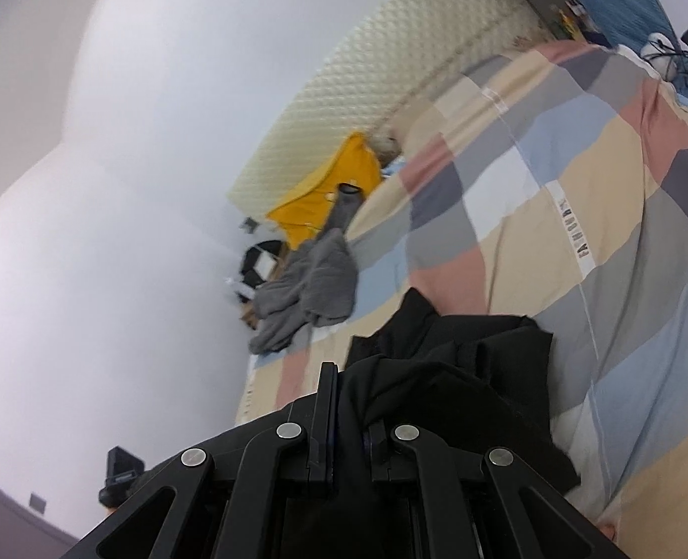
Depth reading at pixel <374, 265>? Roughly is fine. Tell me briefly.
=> Relative to the camera, pixel <374, 265> sits at a depth of 86 cm.
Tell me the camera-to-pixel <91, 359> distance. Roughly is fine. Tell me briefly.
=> Along the camera's viewing axis, pixel <91, 359> is 111 cm out.
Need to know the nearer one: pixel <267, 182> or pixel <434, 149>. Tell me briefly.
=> Weighing pixel <267, 182> against pixel <434, 149> for camera distance, the nearer is pixel <434, 149>.
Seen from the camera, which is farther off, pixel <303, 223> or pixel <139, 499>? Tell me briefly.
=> Comparing pixel <139, 499> and pixel <303, 223>, the more distant object is pixel <303, 223>.
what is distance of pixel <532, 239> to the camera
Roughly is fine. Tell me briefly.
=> Pixel <532, 239> sits 45 cm from the camera.
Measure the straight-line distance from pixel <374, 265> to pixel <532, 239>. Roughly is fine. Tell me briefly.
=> The direct distance between pixel <374, 265> and pixel <532, 239> works out to 47 cm.
